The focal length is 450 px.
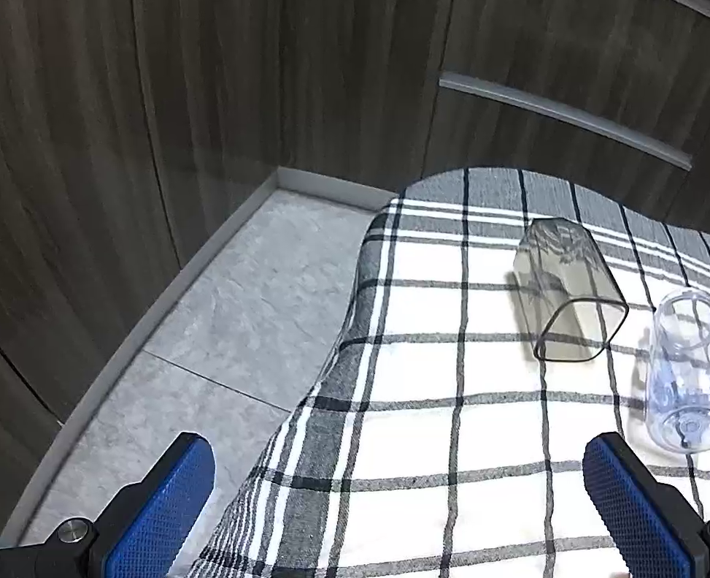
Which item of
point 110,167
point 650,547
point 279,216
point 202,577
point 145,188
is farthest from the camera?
point 279,216

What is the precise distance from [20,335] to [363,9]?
2.878 ft

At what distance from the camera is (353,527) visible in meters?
0.215

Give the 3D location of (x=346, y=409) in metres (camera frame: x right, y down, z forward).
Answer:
(-0.006, 0.073, 0.266)

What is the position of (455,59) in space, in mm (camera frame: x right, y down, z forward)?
(201, -486, 842)

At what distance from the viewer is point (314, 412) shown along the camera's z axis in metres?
0.264

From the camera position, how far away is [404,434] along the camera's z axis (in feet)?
0.841

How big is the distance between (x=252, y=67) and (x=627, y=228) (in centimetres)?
81.2

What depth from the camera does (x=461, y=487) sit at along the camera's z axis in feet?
0.763

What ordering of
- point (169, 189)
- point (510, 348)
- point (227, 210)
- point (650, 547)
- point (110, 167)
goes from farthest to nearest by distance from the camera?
point (227, 210) > point (169, 189) > point (110, 167) > point (510, 348) > point (650, 547)

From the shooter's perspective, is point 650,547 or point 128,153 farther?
point 128,153

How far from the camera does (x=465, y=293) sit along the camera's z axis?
34.2cm

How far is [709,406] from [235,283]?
0.956 m

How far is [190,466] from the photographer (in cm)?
9.6

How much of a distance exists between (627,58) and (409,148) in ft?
1.784

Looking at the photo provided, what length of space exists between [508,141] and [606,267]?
72.9 cm

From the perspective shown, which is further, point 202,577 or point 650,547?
point 202,577

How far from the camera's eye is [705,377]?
22.2cm

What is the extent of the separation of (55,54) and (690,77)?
3.549 feet

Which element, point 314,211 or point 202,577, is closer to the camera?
point 202,577

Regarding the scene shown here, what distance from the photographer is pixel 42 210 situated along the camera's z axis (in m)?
0.501

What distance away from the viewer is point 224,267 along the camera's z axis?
1052 millimetres

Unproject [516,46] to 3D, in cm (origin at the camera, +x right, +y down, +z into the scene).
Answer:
(31.3, -49.6, 77.1)
